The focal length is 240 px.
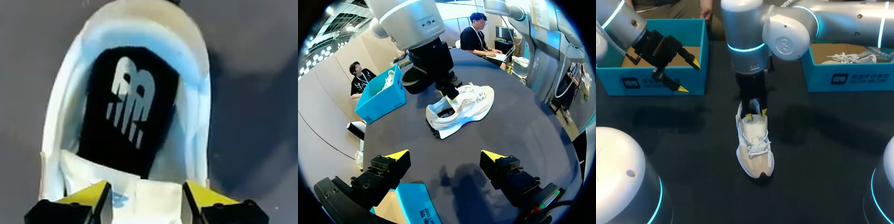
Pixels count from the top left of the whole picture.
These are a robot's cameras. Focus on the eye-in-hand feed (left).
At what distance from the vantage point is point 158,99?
0.506ft

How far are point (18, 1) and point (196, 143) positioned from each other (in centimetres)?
18.9

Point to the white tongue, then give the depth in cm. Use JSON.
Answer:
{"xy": [134, 215], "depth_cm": 12.0}

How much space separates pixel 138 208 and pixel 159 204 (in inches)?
0.44

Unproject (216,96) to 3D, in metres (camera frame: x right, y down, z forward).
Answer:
(0.060, -0.014, 0.205)

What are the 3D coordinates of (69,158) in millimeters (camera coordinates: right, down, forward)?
(-42, 25, 118)

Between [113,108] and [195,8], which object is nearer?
[113,108]

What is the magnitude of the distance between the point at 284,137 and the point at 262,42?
10.3 cm

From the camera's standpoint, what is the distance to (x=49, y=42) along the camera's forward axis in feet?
0.60

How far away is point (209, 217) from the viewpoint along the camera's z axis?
7.9 centimetres

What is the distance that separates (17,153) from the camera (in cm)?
20.5

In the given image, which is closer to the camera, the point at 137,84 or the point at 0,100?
the point at 137,84

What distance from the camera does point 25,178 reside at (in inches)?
8.34

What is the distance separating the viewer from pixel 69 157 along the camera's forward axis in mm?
118

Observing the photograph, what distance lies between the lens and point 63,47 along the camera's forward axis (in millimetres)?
186

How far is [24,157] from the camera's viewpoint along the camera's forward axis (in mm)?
206

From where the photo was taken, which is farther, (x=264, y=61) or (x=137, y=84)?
(x=264, y=61)

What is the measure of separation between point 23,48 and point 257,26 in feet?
0.70
